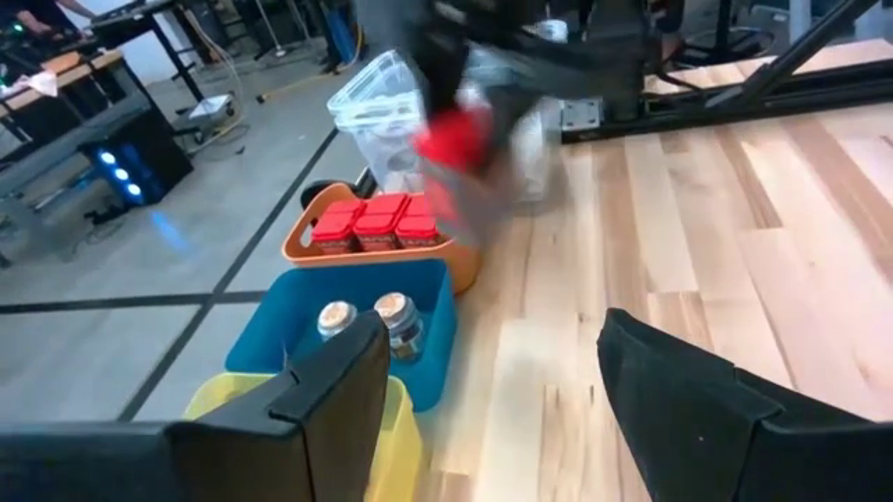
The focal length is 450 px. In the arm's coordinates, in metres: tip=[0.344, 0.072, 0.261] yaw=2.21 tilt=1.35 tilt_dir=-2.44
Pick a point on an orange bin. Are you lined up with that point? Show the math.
Orange bin: pixel (461, 260)
Where the gripper would land, going straight down: below the picture
Error right in the picture ~ -0.049 m
Error up in the picture ~ 0.302 m
Picture right, in the arm's axes = (cos(yaw), sin(yaw)) = (cos(2.21), sin(2.21)) = (-0.597, 0.803)
Picture up, in the arm's axes = (-sin(yaw), cos(yaw)) = (-0.803, -0.597)
Move = error right * picture right + error up * picture up = -0.049 * (-0.597, 0.803) + 0.302 * (-0.803, -0.597) = (-0.213, -0.220) m
Goal = tip + move = (0.344, 0.072) + (-0.213, -0.220) = (0.131, -0.148) m
Length of the move = sqrt((-0.213)**2 + (-0.220)**2) = 0.306 m
Lined up (within 0.02 m)? 0.306 >= 0.02, so no
